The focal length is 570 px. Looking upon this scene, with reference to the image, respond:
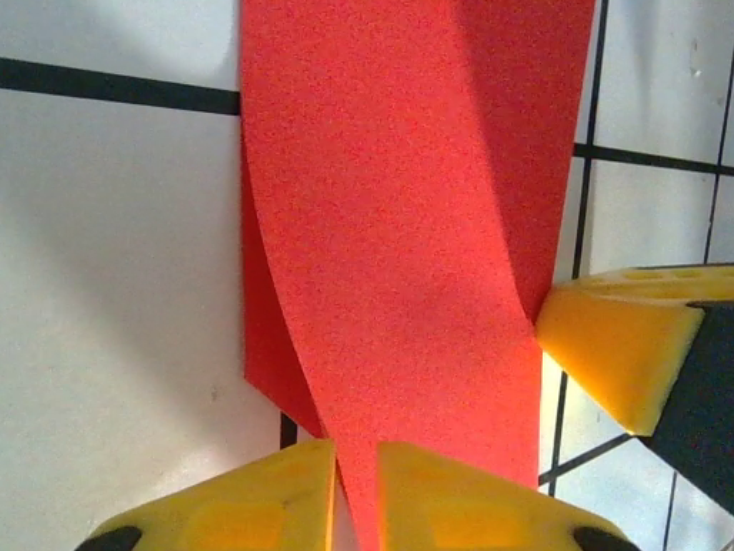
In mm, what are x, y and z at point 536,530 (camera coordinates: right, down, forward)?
(19, 29, 65)

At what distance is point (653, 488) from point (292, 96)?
0.23m

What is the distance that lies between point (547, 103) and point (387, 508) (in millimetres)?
114

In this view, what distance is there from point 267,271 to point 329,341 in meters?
0.02

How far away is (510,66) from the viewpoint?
13.4 cm

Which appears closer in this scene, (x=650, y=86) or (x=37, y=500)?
(x=37, y=500)

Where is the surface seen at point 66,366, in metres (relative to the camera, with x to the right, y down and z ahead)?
(-0.045, 0.013, 0.082)

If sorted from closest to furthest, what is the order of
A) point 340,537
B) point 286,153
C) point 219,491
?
point 219,491
point 286,153
point 340,537

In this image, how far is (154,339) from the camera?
9.0 centimetres

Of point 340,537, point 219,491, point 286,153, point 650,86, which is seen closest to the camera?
point 219,491

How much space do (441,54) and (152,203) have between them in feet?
0.23

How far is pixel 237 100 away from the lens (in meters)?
0.09

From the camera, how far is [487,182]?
136mm

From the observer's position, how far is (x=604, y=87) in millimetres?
165

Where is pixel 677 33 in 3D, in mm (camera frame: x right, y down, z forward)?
(103, -81, 188)

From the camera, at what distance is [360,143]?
0.360 feet

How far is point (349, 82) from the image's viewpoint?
0.11 metres

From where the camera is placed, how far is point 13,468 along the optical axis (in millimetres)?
80

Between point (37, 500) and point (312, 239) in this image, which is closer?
point (37, 500)

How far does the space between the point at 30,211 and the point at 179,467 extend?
0.05 metres

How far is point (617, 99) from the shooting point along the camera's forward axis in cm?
17.0

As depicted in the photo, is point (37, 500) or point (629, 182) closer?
point (37, 500)

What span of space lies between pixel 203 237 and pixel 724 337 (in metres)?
0.11
